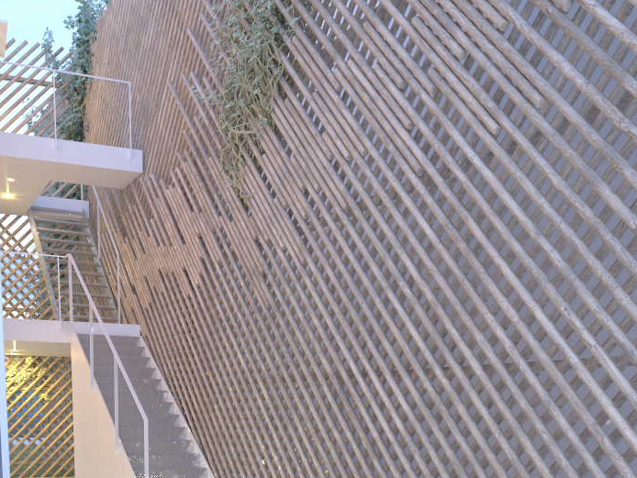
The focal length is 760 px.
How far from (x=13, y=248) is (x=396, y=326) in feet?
18.2

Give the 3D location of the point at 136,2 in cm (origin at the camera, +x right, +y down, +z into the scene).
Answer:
(-144, -172, 691)

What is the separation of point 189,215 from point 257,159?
3.32ft

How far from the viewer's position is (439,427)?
299cm

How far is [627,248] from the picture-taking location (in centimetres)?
249

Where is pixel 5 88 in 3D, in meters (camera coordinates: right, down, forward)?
(-3.00, -1.35, 8.08)

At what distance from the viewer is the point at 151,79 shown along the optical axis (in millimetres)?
6486

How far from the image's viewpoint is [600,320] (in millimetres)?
2438

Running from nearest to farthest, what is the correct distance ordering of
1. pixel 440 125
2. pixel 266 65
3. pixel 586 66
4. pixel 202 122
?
pixel 586 66, pixel 440 125, pixel 266 65, pixel 202 122

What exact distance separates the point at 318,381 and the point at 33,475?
4800mm

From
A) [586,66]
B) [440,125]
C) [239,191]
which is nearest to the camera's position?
[586,66]

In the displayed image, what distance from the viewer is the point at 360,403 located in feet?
11.4

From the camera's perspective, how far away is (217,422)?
4829 mm

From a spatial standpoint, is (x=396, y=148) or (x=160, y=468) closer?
(x=396, y=148)

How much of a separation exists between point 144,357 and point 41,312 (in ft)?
7.87

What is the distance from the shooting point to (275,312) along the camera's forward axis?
425 centimetres

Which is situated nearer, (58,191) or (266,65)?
(266,65)

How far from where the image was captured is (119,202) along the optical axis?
22.8ft

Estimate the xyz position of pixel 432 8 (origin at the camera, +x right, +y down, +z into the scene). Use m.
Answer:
(0.42, -0.80, 3.42)

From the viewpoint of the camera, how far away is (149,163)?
6460mm

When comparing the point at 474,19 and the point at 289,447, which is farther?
the point at 289,447

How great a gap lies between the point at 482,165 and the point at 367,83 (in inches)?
35.5

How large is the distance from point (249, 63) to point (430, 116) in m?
1.67
